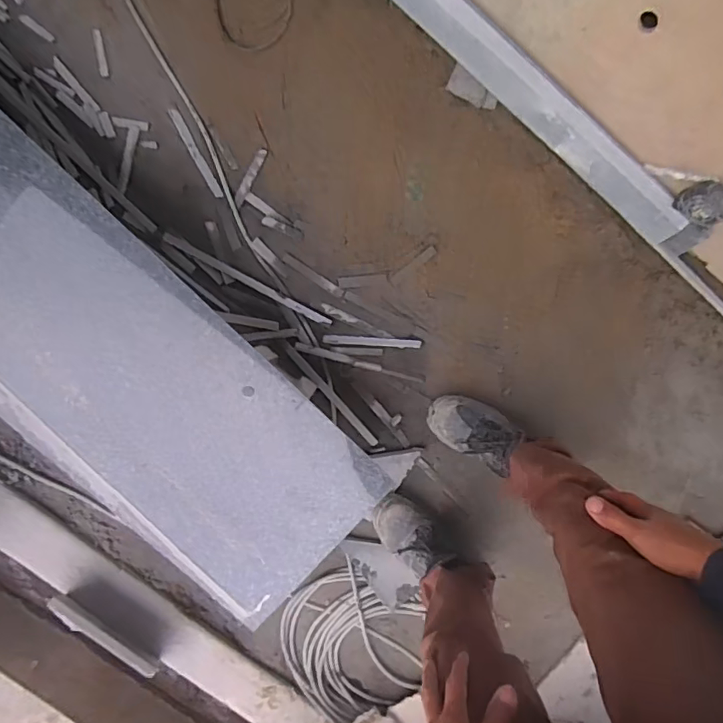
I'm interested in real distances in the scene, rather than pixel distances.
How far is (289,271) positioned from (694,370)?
35.08 inches

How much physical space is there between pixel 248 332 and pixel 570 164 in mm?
730

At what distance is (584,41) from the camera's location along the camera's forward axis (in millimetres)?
872

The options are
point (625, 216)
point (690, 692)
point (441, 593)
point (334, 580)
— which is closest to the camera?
point (690, 692)

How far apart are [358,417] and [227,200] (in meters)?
0.516

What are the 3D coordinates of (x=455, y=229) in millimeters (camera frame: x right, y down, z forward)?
(196, -270, 1071)

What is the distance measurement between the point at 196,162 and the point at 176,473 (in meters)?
0.606

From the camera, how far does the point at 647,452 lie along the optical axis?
1.082 m

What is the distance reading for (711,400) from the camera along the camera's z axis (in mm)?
1089

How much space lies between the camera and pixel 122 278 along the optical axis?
894mm

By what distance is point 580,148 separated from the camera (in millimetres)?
996

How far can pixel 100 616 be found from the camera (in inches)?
44.64

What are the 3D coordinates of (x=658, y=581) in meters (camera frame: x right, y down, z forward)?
(0.301, 0.223, 0.499)

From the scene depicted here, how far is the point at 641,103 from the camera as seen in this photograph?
35.01 inches

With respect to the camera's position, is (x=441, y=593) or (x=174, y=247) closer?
(x=441, y=593)

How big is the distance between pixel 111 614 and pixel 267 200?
0.936 metres

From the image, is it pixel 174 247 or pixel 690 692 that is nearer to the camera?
pixel 690 692

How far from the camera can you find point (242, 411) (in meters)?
0.911

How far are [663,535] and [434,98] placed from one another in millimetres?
899

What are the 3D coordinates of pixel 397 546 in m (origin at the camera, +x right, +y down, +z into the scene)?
(0.079, 0.394, 1.088)

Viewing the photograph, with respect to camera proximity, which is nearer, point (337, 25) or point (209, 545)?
point (209, 545)

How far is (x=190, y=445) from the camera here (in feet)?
3.024

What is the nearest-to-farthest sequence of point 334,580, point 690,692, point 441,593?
point 690,692, point 441,593, point 334,580
